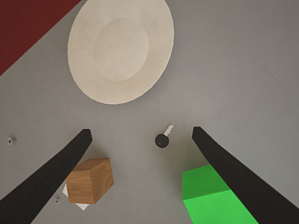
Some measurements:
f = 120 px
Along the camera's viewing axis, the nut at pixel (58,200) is 0.250 meters out.
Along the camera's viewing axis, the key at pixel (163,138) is 0.185 meters out.
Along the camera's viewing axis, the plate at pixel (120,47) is 0.203 meters out.
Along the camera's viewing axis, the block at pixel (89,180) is 0.171 meters out.
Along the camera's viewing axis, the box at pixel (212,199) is 0.117 meters out.
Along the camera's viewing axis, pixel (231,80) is 0.161 meters out.
